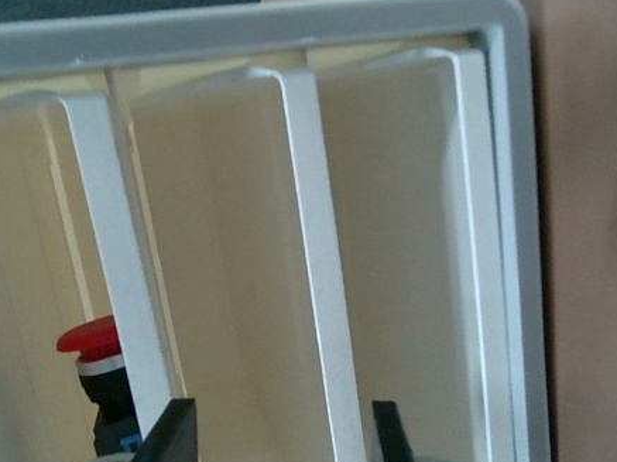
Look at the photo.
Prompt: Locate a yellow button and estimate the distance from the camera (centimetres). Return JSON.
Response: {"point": null, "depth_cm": null}

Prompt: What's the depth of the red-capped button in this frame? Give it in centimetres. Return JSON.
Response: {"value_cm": 22}

